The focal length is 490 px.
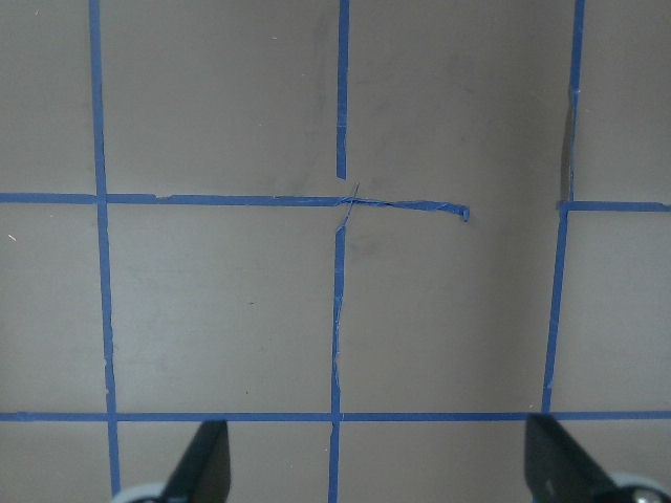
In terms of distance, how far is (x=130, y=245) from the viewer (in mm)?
503

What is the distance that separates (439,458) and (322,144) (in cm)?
37.1

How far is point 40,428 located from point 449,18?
23.94 inches

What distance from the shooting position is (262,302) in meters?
0.517

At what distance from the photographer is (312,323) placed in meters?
0.522

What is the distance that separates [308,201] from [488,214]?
7.44 inches

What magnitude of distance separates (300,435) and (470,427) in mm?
190

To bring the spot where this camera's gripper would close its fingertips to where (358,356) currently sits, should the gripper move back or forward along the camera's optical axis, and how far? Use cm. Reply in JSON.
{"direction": "forward", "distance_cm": 36.9}

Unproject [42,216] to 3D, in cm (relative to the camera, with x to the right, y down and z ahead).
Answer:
(-30.1, -3.8, 49.6)

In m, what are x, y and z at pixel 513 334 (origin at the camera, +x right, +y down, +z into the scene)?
(0.193, 0.089, 0.533)

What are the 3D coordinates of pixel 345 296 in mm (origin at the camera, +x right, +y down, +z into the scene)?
(9, 46, 520)

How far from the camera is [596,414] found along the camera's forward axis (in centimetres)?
55.0

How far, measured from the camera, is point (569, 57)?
19.46 inches

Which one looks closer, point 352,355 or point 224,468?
point 224,468

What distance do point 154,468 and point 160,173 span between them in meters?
0.324

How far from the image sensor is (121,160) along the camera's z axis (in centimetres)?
49.1

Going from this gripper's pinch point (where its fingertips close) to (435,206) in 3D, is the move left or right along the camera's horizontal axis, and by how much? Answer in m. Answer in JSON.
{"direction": "right", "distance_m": 0.091}

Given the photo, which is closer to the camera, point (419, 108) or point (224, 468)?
point (224, 468)

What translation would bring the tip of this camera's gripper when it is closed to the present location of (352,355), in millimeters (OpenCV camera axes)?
(5, 54, 368)

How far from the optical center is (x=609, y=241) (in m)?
0.523

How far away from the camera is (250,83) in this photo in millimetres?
486

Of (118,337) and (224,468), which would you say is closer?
(224,468)

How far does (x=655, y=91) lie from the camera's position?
0.503m

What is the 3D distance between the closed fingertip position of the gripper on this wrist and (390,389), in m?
0.389

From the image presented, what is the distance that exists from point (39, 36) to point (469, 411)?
1.934ft
